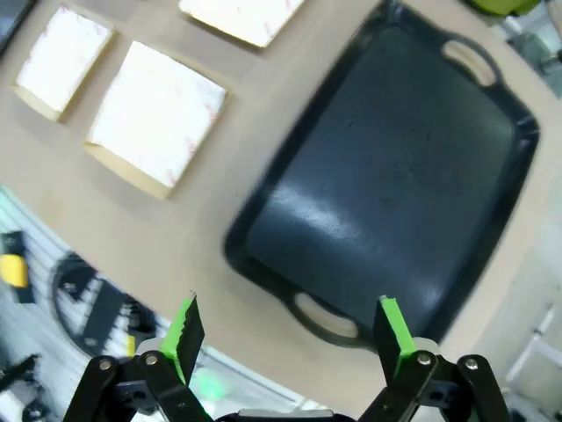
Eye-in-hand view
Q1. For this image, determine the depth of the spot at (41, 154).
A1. approx. 13.4 inches

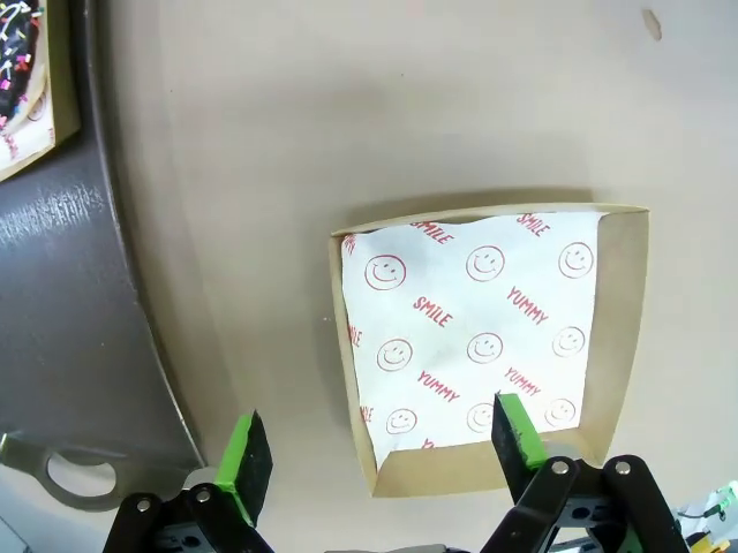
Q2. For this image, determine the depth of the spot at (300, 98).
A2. approx. 6.4 inches

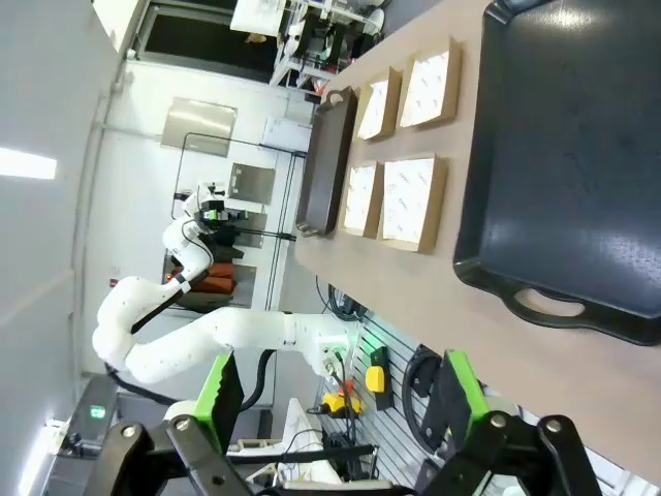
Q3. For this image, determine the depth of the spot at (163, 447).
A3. approx. 3.7 inches

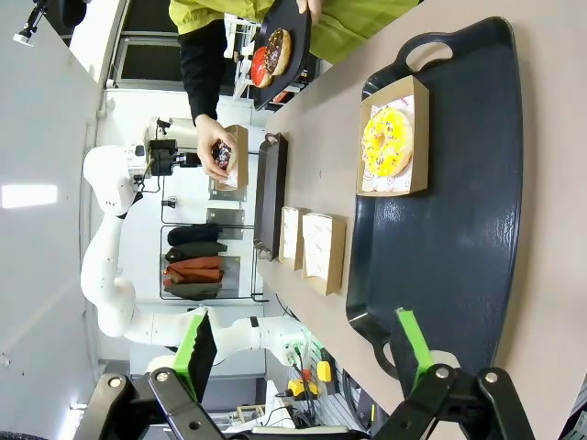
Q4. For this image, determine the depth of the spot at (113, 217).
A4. approx. 33.5 inches

